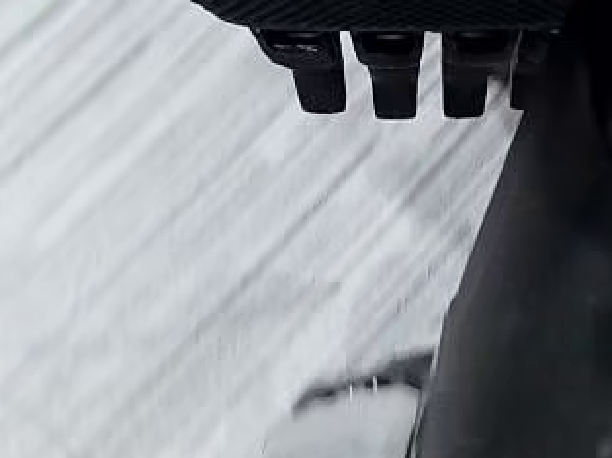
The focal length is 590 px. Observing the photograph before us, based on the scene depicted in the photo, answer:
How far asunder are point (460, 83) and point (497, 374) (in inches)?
3.68

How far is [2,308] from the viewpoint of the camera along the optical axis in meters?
0.720

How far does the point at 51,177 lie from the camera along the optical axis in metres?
0.749

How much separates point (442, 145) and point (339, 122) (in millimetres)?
122

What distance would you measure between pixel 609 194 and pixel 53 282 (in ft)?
2.385

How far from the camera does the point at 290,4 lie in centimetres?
8.1

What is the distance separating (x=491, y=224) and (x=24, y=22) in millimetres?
874

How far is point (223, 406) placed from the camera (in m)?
0.631

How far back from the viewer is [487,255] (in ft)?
0.212

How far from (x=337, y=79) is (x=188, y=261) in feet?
1.768

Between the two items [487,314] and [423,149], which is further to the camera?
[423,149]

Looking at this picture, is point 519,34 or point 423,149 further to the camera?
point 423,149

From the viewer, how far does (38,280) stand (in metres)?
0.719

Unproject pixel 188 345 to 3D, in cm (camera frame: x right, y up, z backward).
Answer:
(-11.2, -11.6, -65.6)

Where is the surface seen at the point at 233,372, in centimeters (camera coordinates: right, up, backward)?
(-6.6, -14.2, -63.6)

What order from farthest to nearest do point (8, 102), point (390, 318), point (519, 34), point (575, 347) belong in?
1. point (8, 102)
2. point (390, 318)
3. point (519, 34)
4. point (575, 347)

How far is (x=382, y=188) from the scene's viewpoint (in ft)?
2.103

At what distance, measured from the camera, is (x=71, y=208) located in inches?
28.82

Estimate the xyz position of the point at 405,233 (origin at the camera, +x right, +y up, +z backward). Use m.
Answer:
(0.105, -0.006, -0.622)

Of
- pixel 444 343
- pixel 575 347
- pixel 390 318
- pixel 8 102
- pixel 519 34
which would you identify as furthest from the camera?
pixel 8 102

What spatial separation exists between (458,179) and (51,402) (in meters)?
0.466

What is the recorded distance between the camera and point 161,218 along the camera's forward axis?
0.701 metres
